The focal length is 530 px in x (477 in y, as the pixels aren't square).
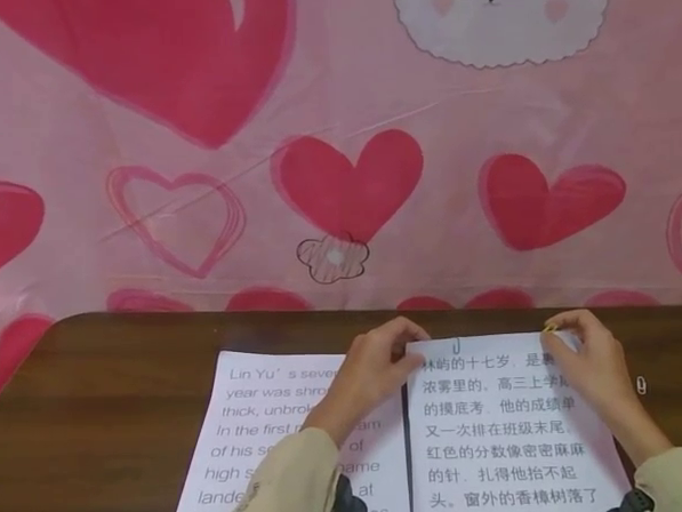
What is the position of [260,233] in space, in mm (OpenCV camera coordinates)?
(-91, -28, 637)

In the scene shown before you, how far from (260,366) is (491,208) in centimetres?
33.5

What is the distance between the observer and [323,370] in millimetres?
621

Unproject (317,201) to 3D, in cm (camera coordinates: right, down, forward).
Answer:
(-2.5, -6.6, 60.3)

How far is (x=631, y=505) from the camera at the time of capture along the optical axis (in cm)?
38.4

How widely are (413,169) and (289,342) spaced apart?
277mm

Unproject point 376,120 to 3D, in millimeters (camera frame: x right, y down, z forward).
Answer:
(36, -147, 540)

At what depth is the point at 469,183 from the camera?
57.7 centimetres

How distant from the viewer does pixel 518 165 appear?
554mm

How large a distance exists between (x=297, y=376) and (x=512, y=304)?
0.995 ft

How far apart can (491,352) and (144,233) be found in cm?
42.9

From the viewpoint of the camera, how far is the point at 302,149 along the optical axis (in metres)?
0.563

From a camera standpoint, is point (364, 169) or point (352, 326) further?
point (352, 326)

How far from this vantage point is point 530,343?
0.550 metres

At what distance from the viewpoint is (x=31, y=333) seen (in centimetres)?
70.0

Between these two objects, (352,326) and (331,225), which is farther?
(352,326)

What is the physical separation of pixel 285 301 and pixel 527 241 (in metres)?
0.323

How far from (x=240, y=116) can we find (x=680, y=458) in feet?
1.692

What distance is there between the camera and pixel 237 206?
0.614 metres

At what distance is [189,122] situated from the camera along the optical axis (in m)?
0.558
